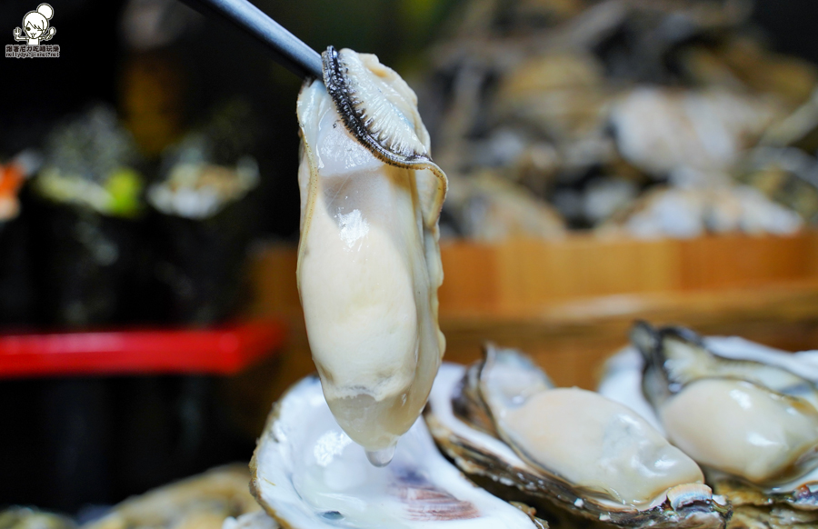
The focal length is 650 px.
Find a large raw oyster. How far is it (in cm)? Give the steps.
Position in the image: (370, 248)
Edge pixels: (352, 52), (381, 463)
Size in pixels = sqrt((381 - 352)^2 + (463 - 52)^2) = 412 px
Actual size ≈ 9.8 cm
Depth = focal length * actual size / size in pixels = 650 * 9.8 / 412 = 15.5 cm
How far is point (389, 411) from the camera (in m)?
0.155
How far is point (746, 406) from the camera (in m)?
0.173
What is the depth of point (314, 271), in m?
0.153
